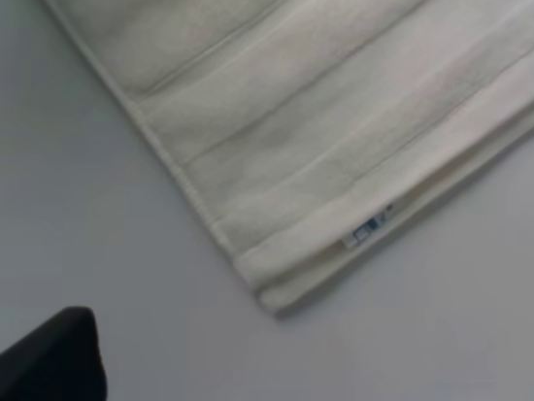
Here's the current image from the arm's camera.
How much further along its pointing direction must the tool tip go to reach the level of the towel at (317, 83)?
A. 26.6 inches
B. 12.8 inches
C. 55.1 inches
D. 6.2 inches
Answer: D.
